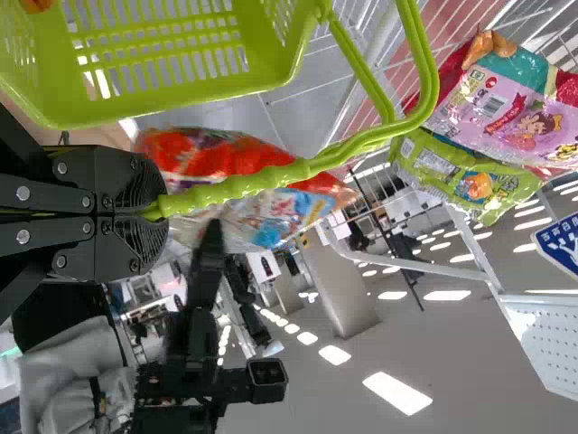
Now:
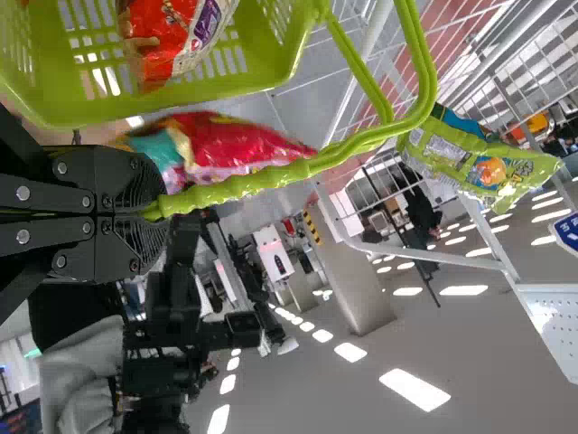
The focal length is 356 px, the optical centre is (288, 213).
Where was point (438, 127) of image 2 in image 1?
[429, 141]
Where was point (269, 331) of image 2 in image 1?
[254, 333]
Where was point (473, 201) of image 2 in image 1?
[460, 213]
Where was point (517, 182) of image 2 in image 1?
[503, 197]
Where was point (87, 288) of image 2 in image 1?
[71, 288]
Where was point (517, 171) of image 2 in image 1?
[503, 186]
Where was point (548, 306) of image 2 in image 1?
[529, 316]
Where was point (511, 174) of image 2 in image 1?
[497, 189]
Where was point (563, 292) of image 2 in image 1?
[543, 304]
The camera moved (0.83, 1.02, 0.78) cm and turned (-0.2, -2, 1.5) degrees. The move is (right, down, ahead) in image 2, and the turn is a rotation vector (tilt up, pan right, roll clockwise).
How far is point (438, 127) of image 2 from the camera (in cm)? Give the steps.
Match in image 1: (429, 141)
Lens distortion: small
Without the rotation = (429, 141) rotated by (0.2, 2, -1.5) degrees = (442, 135)
Shift in y = 135 - 127 = 8 px, too small to triangulate
Estimated depth ~ 53.0 cm
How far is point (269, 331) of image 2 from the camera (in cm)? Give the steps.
Match in image 1: (254, 333)
Lens distortion: small
Without the rotation = (254, 333) rotated by (0.2, 2, -1.5) degrees = (270, 332)
Shift in x = 270 - 269 = 1 px, too small to triangulate
Estimated depth ~ 244.3 cm
